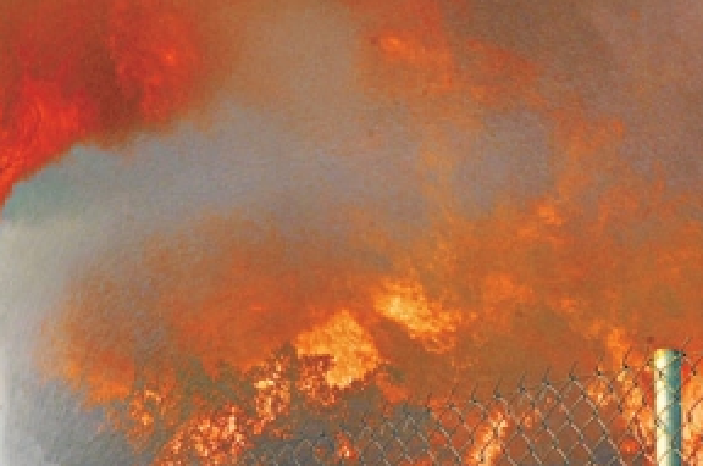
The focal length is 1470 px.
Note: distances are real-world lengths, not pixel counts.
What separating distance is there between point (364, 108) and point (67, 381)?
19.5 feet

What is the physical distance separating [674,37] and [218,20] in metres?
7.90

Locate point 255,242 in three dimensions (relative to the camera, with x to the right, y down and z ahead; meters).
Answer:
(-1.41, 0.15, 21.63)

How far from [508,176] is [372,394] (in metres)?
4.10

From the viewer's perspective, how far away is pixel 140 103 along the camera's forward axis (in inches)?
806

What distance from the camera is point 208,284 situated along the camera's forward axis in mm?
21667

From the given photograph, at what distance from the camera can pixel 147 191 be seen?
70.1ft

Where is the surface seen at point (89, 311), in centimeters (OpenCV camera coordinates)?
(-371, 111, 2090)

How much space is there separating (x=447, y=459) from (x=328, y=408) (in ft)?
14.3

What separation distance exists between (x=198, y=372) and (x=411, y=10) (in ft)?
20.3

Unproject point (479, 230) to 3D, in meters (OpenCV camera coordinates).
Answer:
(1.94, -0.04, 22.30)

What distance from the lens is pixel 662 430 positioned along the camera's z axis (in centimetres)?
347

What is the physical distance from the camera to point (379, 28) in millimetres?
21601

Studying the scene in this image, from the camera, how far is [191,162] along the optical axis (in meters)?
21.5

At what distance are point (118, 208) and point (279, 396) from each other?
11.5ft

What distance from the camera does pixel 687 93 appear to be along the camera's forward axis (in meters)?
24.1

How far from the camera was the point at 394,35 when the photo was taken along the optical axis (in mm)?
21684

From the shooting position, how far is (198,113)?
2057 centimetres
